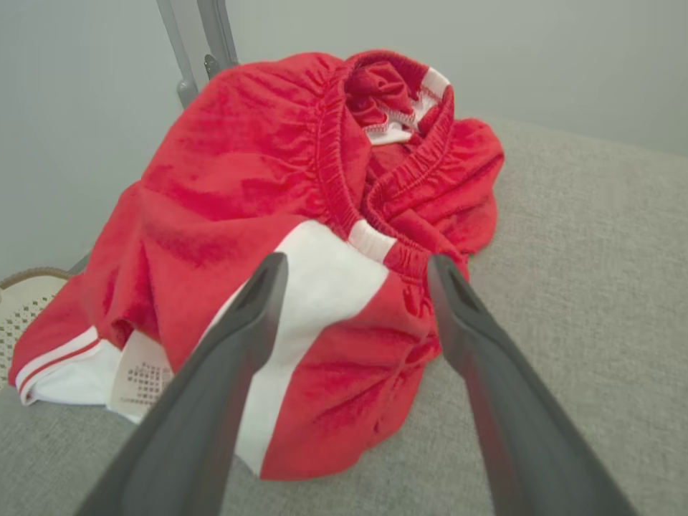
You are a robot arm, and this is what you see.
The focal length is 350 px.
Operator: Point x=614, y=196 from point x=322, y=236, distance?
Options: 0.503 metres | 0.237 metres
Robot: 0.237 metres
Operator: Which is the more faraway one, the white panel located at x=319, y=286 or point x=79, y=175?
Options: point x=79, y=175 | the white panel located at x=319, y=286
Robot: point x=79, y=175
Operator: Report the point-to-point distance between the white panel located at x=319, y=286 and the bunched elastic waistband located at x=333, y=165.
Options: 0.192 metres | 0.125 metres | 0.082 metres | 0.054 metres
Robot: 0.082 metres
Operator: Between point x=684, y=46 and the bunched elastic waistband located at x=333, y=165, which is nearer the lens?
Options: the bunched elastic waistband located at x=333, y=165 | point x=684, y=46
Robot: the bunched elastic waistband located at x=333, y=165
